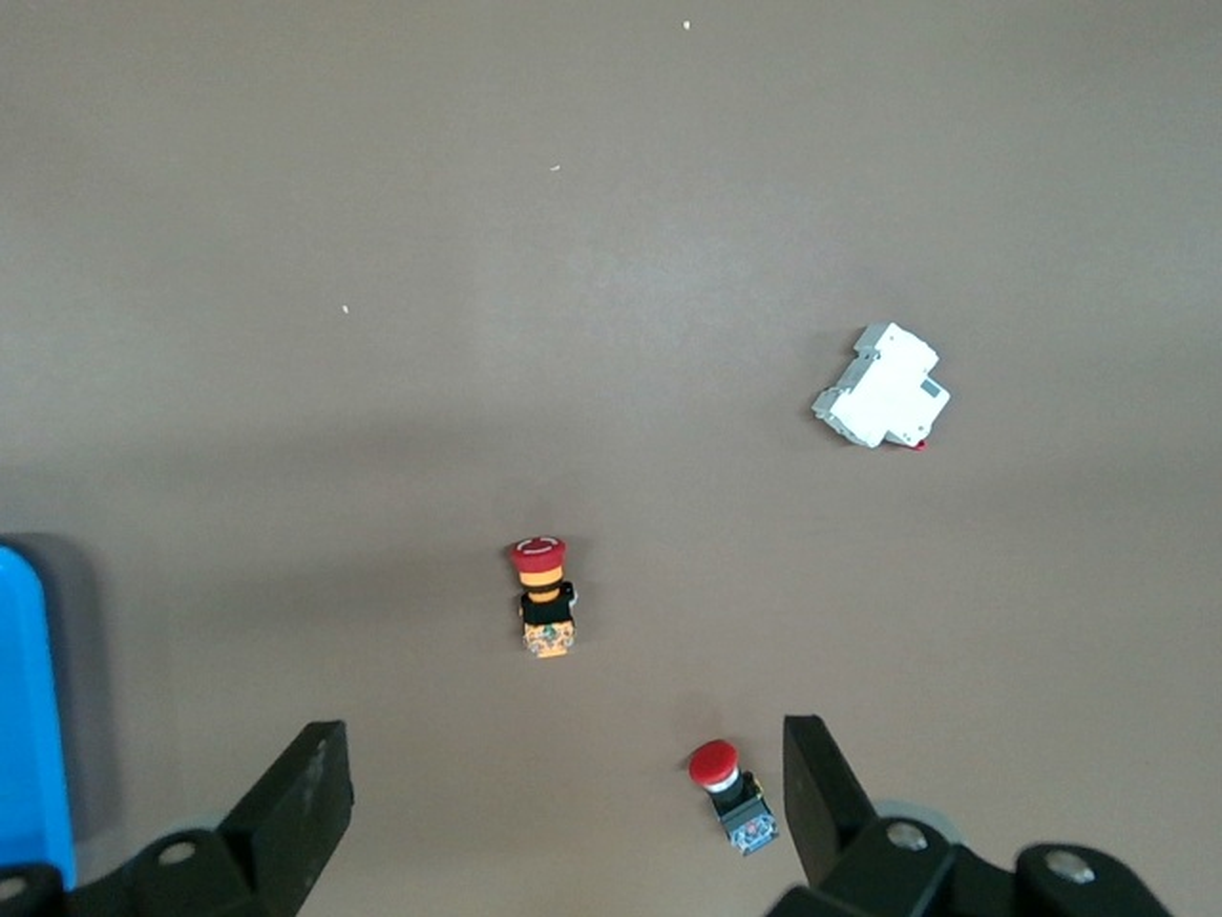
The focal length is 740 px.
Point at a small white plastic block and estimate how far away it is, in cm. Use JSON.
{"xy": [888, 400], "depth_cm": 50.0}
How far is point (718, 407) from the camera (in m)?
0.523
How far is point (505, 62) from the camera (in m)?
0.475
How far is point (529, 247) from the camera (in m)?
0.493
